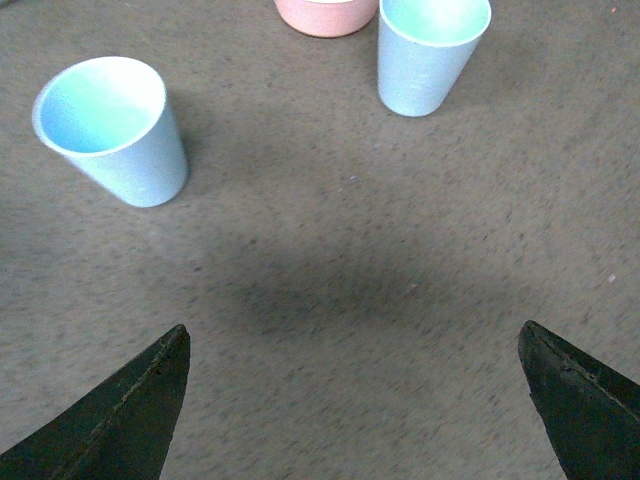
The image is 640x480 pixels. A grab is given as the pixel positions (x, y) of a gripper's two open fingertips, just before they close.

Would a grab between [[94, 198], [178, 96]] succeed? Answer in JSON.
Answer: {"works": true}

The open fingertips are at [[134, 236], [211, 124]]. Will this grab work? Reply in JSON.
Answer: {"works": false, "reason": "slips"}

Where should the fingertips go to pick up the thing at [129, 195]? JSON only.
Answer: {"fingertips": [[55, 170], [183, 104]]}

